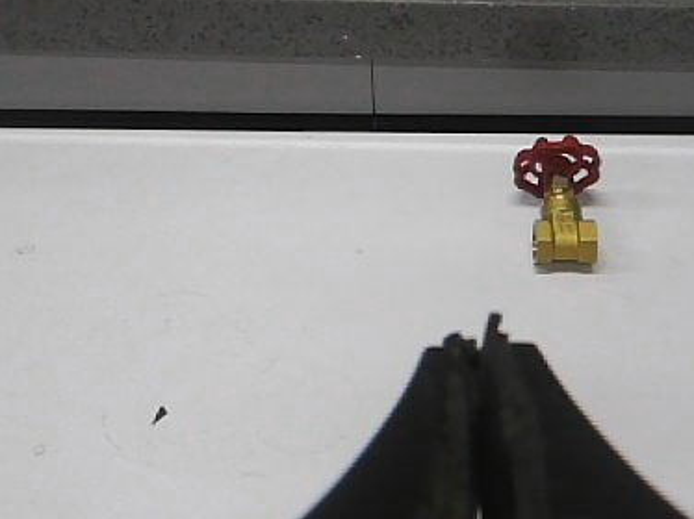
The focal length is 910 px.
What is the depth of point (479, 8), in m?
0.540
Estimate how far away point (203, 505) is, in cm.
38.5
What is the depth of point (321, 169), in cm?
56.9
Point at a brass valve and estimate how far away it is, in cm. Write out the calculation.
Pixel: (553, 171)
Edges: (556, 141), (556, 262)
Span in pixels = 262 - 141 = 121 px
True span: about 7.2 cm
Depth = focal length * true span / span in pixels = 910 * 7.2 / 121 = 54.1 cm
